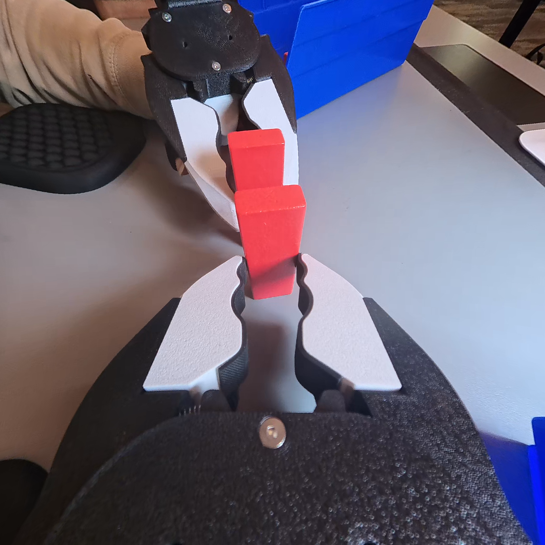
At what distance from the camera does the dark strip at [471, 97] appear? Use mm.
approximately 320 mm
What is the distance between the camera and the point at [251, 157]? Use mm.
approximately 123 mm
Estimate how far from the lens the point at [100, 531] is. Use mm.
approximately 38 mm
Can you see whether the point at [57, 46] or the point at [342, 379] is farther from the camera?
the point at [57, 46]
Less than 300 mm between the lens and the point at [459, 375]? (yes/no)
yes
